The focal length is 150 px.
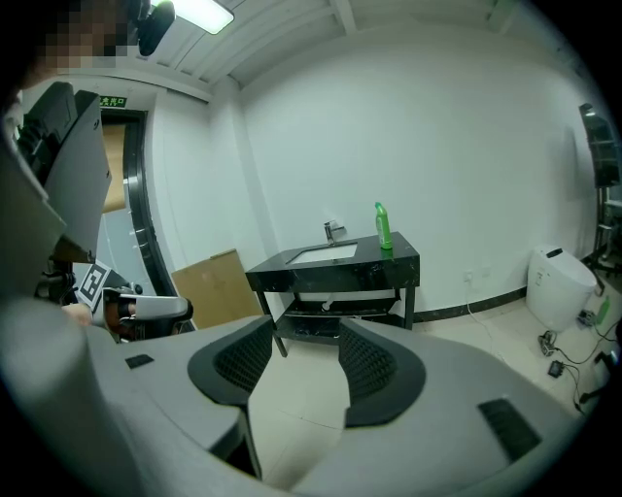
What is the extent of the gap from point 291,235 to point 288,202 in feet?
0.94

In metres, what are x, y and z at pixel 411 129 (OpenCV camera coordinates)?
(0.696, -0.786, 0.707)

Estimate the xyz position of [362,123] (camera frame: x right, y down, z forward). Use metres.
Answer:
(0.380, -0.864, 0.821)

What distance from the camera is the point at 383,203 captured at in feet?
3.06

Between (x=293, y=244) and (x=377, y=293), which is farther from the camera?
(x=293, y=244)

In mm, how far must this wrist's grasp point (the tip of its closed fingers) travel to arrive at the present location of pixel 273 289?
813

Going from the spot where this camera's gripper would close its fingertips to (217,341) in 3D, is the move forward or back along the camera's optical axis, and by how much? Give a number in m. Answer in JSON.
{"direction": "back", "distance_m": 0.048}

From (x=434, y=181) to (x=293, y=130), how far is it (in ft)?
3.65

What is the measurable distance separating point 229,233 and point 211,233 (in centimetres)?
18.8

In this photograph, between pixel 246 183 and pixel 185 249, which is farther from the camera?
pixel 246 183

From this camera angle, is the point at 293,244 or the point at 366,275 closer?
the point at 366,275

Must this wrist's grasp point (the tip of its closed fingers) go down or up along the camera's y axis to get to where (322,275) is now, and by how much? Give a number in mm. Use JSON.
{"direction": "down", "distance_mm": 87}

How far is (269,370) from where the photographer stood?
97.0 cm

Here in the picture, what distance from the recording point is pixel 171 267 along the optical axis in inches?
31.63

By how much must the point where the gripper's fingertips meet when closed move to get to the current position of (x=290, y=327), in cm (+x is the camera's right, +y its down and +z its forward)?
(-12.4, 54.6, 89.0)

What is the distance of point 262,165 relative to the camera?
119.1 centimetres

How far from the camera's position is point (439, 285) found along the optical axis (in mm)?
901

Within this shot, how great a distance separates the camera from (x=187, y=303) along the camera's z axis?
0.512ft

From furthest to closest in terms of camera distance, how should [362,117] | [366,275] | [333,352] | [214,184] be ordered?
[214,184] → [333,352] → [362,117] → [366,275]

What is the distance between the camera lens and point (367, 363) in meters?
0.06

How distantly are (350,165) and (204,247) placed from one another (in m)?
1.26

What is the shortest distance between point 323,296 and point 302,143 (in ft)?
4.22

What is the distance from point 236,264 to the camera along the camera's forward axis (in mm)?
1247

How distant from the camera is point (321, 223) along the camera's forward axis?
3.769 feet

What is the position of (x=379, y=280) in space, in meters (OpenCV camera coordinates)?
(0.311, 0.147, 0.594)

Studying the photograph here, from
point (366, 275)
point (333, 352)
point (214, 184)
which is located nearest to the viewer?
point (366, 275)

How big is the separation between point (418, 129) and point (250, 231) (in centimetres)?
148.1
